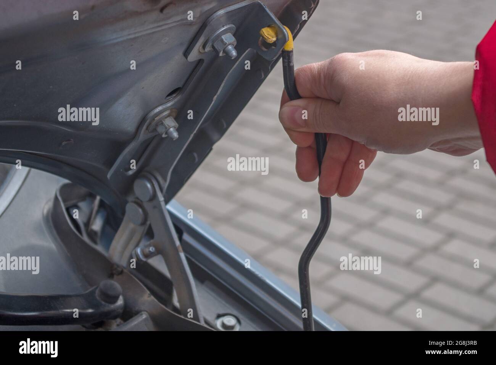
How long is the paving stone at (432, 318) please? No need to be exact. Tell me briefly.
I'd put the paving stone at (432, 318) at 0.2 meters.
